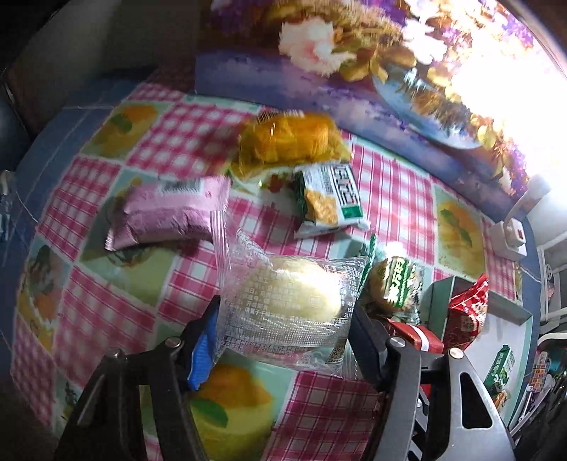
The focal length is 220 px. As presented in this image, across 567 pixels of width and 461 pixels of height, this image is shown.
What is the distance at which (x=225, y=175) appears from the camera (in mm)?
201

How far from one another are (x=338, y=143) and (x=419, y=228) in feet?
0.426

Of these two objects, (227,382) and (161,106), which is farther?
(161,106)

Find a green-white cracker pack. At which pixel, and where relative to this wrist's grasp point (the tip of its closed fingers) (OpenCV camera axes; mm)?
(330, 199), offset (39, -71, 43)

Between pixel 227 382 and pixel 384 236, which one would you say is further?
pixel 384 236

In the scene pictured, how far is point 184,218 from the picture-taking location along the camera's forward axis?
0.485 feet

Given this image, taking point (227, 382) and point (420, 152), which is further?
point (420, 152)

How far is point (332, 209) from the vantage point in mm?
170

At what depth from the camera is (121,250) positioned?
0.164 m

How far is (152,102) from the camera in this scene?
234 millimetres

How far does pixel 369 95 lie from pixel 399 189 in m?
0.118

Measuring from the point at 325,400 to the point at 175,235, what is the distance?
0.597ft

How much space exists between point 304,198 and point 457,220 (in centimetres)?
22.8

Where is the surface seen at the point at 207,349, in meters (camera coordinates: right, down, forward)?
(-0.032, 0.045, 0.080)

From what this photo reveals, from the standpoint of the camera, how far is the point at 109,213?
17.3 centimetres

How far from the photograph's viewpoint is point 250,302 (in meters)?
0.099

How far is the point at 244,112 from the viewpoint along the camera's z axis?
0.236 m

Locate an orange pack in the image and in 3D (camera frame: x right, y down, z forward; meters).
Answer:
(291, 142), at (0.008, -0.092, 0.184)

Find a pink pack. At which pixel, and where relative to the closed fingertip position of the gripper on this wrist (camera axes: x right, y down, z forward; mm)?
(167, 216), offset (-86, -54, 14)

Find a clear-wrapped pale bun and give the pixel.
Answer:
(287,298)

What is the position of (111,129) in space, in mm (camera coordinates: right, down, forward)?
(-249, -165, 211)
